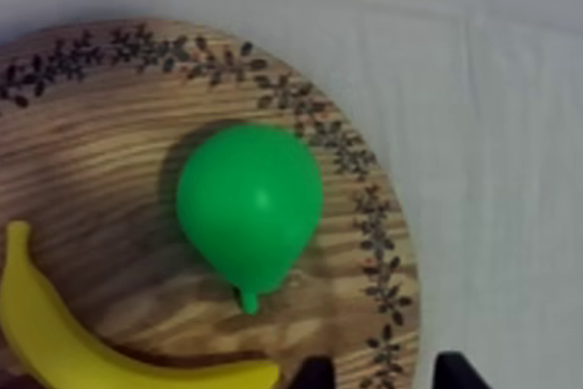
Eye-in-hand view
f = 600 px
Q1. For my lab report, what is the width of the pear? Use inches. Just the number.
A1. 3

